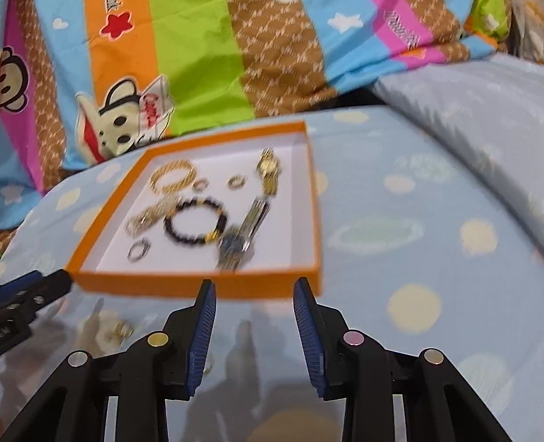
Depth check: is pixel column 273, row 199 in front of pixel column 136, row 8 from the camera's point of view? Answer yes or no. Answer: yes
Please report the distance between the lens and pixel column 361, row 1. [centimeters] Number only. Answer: 37.7
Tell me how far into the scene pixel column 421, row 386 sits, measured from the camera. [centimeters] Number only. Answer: 5.8
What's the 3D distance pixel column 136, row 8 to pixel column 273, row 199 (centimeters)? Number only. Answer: 48.5
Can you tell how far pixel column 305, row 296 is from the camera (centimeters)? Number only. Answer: 10.3
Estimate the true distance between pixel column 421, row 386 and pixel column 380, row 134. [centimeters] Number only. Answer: 30.5
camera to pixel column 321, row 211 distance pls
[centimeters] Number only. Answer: 22.6
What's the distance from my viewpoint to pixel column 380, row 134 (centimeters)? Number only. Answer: 30.6
